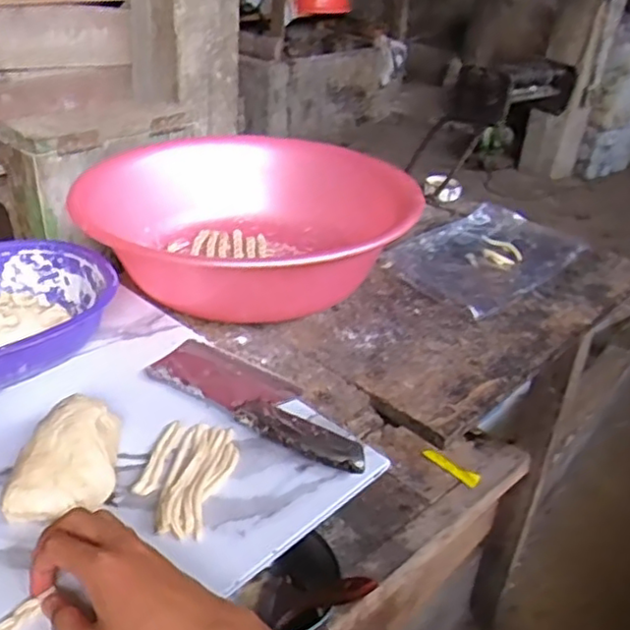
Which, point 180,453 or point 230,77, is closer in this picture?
point 180,453

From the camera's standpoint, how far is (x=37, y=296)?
28.71 inches

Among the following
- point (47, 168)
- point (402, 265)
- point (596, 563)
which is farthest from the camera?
point (596, 563)

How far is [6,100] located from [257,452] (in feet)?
5.421

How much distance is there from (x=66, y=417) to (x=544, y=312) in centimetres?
58.2

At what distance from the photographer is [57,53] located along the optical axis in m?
1.938

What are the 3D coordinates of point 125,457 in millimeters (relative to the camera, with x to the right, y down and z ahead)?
(-160, 120, 544)

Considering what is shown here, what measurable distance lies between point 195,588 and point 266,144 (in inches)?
27.77

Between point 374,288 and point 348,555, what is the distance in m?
0.371

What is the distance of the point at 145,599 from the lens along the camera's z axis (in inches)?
15.15

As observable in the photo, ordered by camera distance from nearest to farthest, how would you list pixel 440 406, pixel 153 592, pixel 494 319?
pixel 153 592
pixel 440 406
pixel 494 319

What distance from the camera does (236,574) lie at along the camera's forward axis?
0.459m

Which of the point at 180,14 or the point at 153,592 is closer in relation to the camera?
the point at 153,592

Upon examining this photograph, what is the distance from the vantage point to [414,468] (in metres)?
1.060

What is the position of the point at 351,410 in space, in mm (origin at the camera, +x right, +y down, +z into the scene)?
(36, 94, 651)

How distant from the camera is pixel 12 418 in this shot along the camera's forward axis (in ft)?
1.909

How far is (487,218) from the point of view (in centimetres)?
101.8

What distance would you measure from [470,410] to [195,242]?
46.0cm

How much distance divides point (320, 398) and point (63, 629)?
0.331 metres

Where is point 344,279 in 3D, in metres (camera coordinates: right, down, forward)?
(0.034, -0.041, 0.788)

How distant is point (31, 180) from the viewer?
109.1cm

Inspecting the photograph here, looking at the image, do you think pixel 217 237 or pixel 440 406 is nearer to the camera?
pixel 440 406

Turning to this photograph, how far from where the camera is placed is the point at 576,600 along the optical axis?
164.7cm
